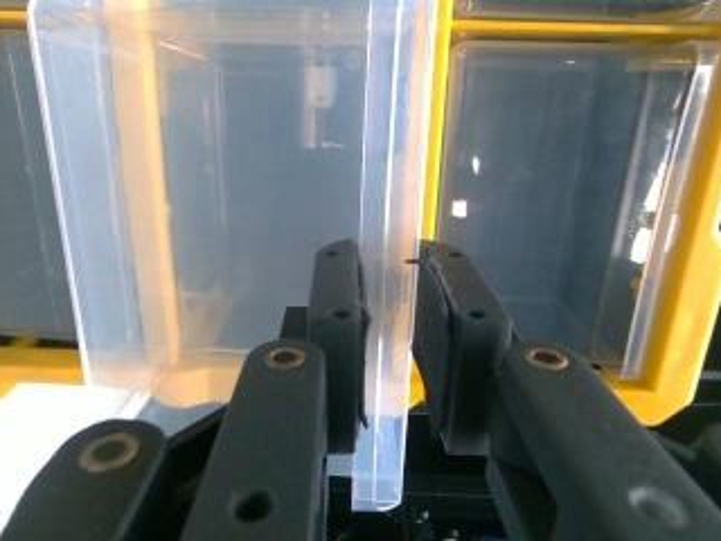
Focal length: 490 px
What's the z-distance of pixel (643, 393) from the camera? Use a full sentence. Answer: The distance from the camera to pixel (643, 393) is 17.7 centimetres.
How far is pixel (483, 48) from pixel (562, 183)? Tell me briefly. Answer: Straight-line distance, pixel (483, 48) to pixel (562, 183): 5.6 centimetres.
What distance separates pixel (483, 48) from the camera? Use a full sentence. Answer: Seen from the camera, pixel (483, 48) lies at a depth of 16.0 centimetres.
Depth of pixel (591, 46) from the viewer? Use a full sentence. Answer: From the viewpoint of this photo, pixel (591, 46) is 16.0 centimetres away.
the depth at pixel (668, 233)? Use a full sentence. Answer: Pixel (668, 233) lies at roughly 16.6 centimetres from the camera.
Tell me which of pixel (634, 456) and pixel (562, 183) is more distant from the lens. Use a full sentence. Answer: Between pixel (634, 456) and pixel (562, 183), the one lying at greater depth is pixel (562, 183).
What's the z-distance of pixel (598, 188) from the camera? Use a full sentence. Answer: The distance from the camera to pixel (598, 188) is 17.6 centimetres.
